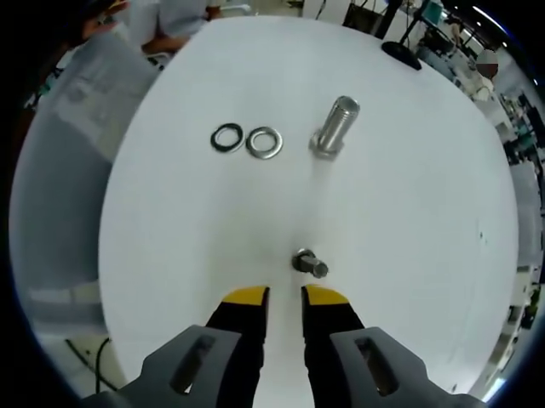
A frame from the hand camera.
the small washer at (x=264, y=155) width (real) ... 3.4 cm
